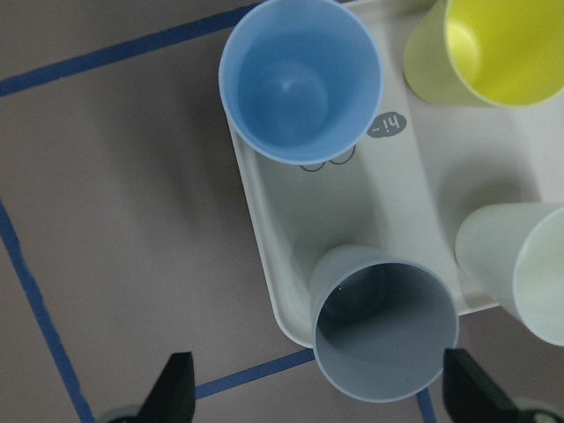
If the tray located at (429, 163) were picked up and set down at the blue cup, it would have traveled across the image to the left.
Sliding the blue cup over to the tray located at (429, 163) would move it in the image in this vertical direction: down.
